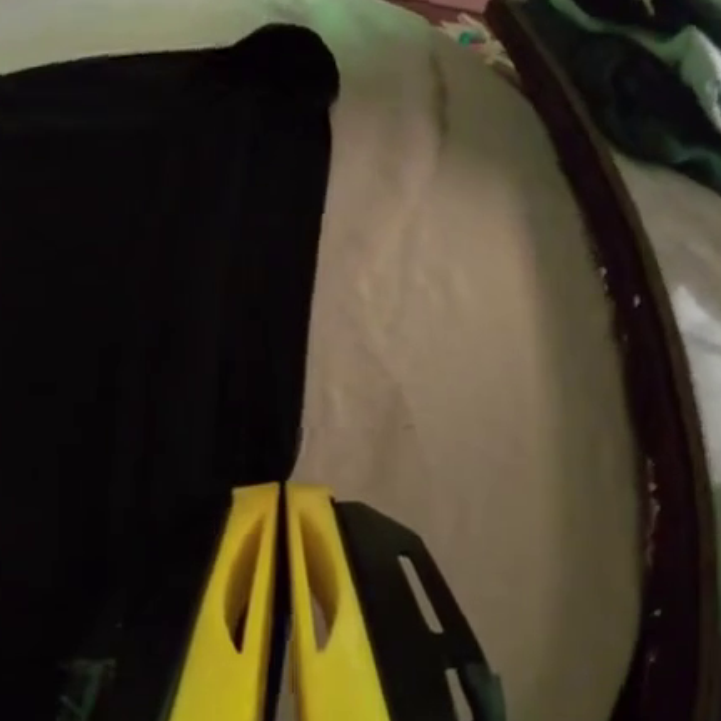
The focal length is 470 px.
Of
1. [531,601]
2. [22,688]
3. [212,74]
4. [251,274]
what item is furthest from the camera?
[212,74]

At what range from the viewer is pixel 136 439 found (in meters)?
0.178

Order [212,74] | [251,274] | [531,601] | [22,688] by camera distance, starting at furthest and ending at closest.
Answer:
[212,74] > [251,274] > [531,601] > [22,688]

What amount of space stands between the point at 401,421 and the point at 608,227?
184 millimetres

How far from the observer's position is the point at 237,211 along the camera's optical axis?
0.248 meters

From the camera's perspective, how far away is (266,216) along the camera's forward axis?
0.820 ft

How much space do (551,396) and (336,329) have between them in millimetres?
112

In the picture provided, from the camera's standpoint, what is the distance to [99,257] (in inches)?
8.65

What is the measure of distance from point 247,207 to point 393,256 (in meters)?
0.082

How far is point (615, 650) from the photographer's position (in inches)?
6.98

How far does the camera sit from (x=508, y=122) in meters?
0.347

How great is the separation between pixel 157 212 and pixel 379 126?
0.527 feet

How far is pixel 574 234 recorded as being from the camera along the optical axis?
0.296 metres

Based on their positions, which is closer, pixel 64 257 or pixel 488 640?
pixel 488 640

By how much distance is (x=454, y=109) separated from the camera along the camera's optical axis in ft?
1.115

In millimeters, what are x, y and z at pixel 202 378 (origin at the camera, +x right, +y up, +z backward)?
(-68, -6, -197)

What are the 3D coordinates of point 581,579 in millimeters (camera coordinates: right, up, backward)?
(107, -93, -190)

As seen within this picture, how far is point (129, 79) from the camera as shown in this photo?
1.001 feet

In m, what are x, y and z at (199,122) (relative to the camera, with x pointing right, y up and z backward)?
(-0.096, 0.161, -0.283)

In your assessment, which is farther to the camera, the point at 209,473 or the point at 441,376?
the point at 441,376

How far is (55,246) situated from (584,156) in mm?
326

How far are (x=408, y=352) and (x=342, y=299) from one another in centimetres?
4.1
